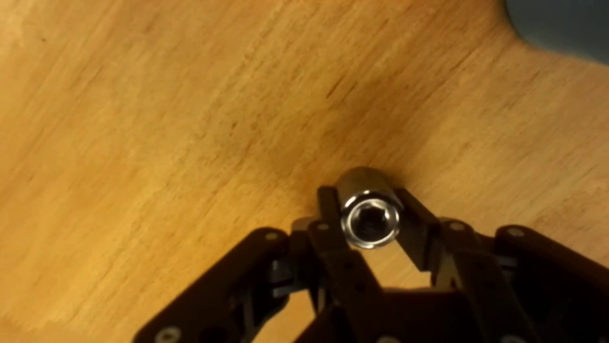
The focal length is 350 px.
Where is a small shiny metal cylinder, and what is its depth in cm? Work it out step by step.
Pixel: (371, 205)
Edge pixels: (340, 211), (399, 202)
Size in the image = √((399 − 340)² + (211 − 202)²) = 60 px
Real size ≈ 2.4 cm
Distance = focal length × real size / size in the image = 350 × 2.4 / 60 = 14.0 cm
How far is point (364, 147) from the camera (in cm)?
16.4
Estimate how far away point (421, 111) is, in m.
0.157
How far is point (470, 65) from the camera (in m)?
0.150
